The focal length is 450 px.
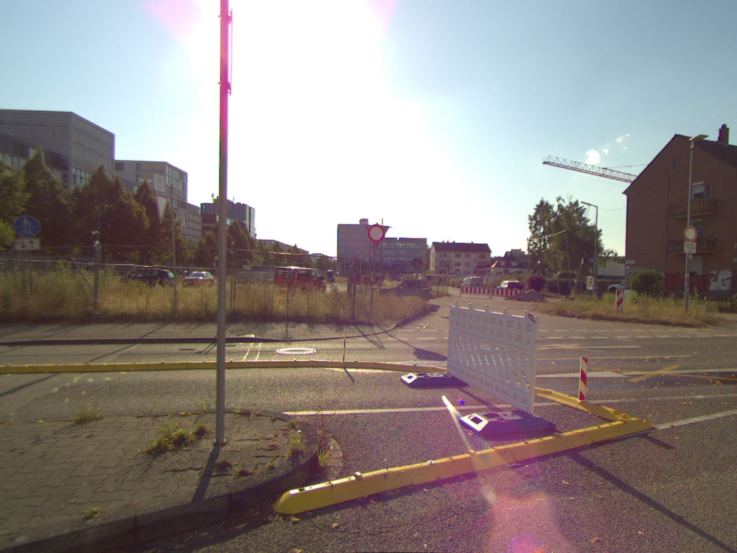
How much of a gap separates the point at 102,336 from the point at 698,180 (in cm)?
3926

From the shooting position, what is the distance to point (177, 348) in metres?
8.87

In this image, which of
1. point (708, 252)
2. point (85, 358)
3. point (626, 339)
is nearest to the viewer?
point (85, 358)

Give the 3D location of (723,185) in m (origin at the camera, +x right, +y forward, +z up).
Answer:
(26.18, 31.65, 6.45)

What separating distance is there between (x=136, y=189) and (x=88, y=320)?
194 feet

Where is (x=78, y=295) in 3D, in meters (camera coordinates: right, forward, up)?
(-8.71, 14.34, -0.54)

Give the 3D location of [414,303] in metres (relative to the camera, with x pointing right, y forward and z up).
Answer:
(2.03, 19.66, -1.14)

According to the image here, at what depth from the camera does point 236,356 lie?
303 inches

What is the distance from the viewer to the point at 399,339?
10.7 meters

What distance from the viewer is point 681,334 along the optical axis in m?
12.1

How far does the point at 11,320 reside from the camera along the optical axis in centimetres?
1195

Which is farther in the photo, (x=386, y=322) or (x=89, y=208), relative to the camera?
(x=89, y=208)

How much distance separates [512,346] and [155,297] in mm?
11516

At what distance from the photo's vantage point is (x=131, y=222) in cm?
5591

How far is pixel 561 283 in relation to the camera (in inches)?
1786

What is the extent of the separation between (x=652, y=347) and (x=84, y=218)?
56.1 m

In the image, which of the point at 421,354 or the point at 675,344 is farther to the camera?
the point at 675,344

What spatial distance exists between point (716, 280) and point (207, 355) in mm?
37366

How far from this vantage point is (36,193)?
43.5m

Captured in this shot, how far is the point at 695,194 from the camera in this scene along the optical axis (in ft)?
106

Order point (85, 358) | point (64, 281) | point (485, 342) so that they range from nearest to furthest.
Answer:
point (485, 342) < point (85, 358) < point (64, 281)

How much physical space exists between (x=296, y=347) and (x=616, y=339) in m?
7.86
